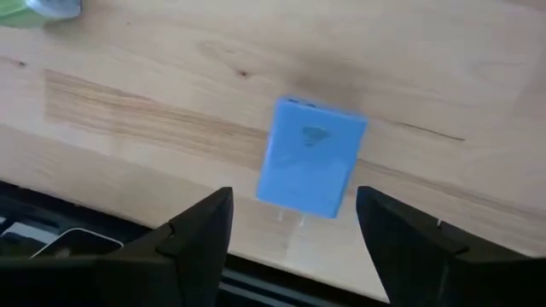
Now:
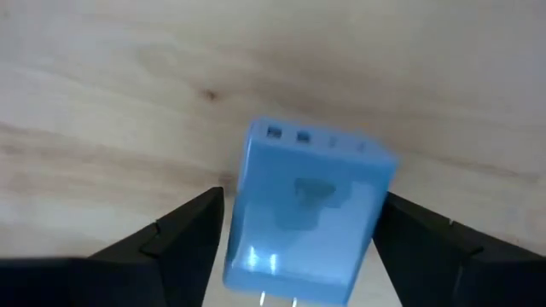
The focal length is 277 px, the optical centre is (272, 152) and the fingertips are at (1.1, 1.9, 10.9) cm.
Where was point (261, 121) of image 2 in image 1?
[281, 94]
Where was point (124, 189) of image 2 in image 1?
[185, 136]
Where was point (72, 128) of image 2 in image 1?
[154, 92]
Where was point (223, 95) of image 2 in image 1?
[250, 75]
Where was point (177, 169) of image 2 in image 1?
[220, 123]
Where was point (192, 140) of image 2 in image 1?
[230, 103]
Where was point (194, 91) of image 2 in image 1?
[232, 71]
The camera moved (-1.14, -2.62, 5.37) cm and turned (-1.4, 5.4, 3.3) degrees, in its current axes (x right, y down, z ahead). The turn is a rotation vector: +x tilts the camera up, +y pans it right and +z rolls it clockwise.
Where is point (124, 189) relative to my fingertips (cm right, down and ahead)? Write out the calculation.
Match in image 1: (185, 136)
Lens distortion: small
Corrected for the turn = (185, 136) rotated by (1.4, -5.4, -3.3) degrees = (154, 135)
Shift in y = 135 - 189 = -54 px
Pixels from centre = 135 - 152 = -17 px
Depth = (focal length * move down - pixels from centre * move ahead) / shift = (277 * (-2.62) - (-17) * 5.37) / (-54) = (-725.74 - (-91.29)) / (-54) = -634.45 / (-54) = 11.7 cm
Right of the camera = (x - centre x) * depth / focal length = (124 - 272) * 11.7 / 277 = -6.3 cm
Down from the camera = (y - centre y) * depth / focal length = (189 - 152) * 11.7 / 277 = 1.6 cm
From the fingertips = (right, down, depth) - fingertips = (-6.3, 1.6, 11.7) - (1.1, 1.9, 10.9) = (-7.4, -0.3, 0.8) cm
Between the fingers? no
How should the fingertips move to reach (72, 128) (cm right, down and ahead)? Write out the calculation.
Match in image 1: (154, 92)
Lens distortion: small
Corrected for the turn = (154, 92) rotated by (1.4, -5.4, -3.3) degrees = (117, 90)
Shift in x = 117 - 72 = 45 px
Pixels from centre = 117 - 272 = -155 px
Depth = (focal length * move right - pixels from centre * move ahead) / shift = (277 * (-1.14) - (-155) * 5.37) / 45 = (-315.78 - (-832.35)) / 45 = 516.57 / 45 = 11.5 cm
Right of the camera = (x - centre x) * depth / focal length = (72 - 272) * 11.5 / 277 = -8.3 cm
Down from the camera = (y - centre y) * depth / focal length = (128 - 152) * 11.5 / 277 = -1.0 cm
From the fingertips = (right, down, depth) - fingertips = (-8.3, -1.0, 11.5) - (1.1, 1.9, 10.9) = (-9.4, -2.9, 0.6) cm
Between the fingers? no
